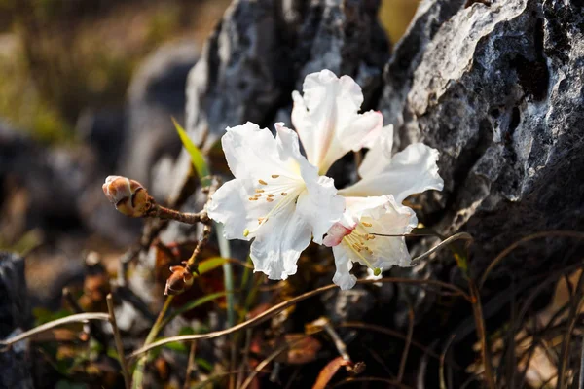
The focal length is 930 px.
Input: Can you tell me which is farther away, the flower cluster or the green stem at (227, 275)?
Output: the green stem
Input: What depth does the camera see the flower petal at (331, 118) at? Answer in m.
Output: 0.411 metres
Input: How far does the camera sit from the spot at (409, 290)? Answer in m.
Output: 0.478 metres
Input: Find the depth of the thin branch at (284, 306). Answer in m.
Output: 0.428 metres
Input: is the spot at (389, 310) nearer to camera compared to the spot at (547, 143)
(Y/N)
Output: N
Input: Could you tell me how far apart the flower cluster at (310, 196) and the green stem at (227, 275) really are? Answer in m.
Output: 0.106 metres
